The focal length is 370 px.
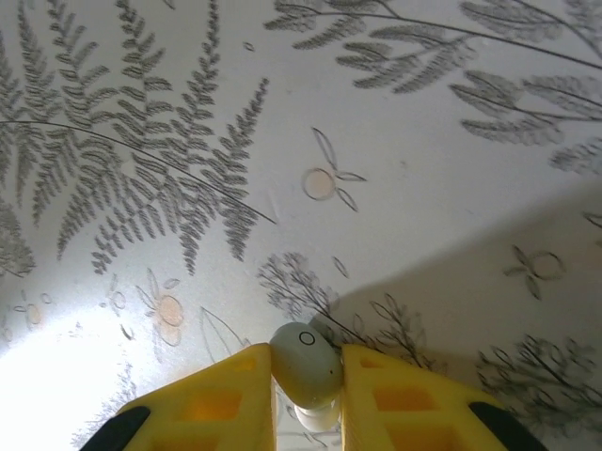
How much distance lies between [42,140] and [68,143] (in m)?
0.01

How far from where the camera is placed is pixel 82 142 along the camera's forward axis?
12.9cm

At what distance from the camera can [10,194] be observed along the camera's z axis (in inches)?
6.01

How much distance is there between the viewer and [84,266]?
13.7 centimetres

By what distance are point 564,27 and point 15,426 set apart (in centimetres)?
25.3

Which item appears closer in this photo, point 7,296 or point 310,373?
point 310,373

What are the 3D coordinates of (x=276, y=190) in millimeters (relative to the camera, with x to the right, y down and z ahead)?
(-7, -9, 98)

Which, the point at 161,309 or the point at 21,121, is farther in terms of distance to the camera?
the point at 21,121

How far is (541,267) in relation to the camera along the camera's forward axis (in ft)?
0.24

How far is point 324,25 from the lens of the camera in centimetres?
8.7

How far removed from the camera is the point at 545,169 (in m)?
0.07

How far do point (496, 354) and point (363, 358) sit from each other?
29mm

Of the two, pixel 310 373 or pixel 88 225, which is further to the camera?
pixel 88 225

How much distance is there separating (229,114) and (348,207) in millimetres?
43

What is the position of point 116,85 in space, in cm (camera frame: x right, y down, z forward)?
(-6.1, -4.6, 11.8)

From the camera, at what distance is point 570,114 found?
0.225ft

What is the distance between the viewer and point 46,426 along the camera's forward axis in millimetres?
163

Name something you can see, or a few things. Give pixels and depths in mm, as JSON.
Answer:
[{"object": "pale earbud", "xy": [306, 365], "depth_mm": 88}]
